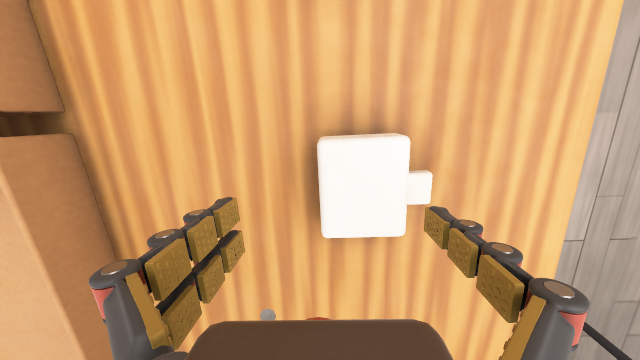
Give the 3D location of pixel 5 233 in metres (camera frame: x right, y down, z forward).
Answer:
(-0.367, 0.063, 0.266)

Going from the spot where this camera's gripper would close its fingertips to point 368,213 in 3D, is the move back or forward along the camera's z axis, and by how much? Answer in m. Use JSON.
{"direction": "forward", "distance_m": 0.041}

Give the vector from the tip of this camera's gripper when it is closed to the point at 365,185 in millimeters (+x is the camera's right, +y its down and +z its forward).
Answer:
(32, -25, 34)

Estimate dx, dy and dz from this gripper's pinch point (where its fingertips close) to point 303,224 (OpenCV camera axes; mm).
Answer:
(-26, 20, 89)

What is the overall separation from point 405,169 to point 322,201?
78mm

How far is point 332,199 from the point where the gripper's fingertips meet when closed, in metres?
0.041

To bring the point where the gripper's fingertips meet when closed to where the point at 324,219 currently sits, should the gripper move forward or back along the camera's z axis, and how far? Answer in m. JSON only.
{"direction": "forward", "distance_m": 0.045}

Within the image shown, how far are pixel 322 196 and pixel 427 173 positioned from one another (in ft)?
0.307

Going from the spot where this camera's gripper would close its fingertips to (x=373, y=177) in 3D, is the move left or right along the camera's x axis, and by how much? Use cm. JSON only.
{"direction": "right", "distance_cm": 3.9}

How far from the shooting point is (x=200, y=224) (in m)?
0.121

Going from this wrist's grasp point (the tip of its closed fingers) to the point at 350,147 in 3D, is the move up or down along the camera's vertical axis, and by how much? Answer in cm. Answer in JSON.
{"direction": "up", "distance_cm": 5.8}

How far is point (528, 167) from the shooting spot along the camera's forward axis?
228 millimetres

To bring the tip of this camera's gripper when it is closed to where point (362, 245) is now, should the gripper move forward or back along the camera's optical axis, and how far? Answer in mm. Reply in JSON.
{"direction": "forward", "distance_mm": 93}

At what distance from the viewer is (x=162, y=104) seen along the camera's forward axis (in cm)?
22.5

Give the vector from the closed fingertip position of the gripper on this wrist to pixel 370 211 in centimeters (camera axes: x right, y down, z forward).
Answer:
(3.8, -0.2, 4.1)

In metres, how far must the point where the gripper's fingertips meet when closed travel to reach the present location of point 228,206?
0.071

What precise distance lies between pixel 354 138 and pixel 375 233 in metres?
0.090

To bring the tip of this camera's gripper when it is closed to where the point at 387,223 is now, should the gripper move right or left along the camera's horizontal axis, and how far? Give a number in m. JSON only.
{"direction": "right", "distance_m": 0.054}

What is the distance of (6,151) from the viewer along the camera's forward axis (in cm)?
18.6

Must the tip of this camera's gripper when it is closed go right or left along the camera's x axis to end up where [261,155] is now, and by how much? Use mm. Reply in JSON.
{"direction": "left", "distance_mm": 68}
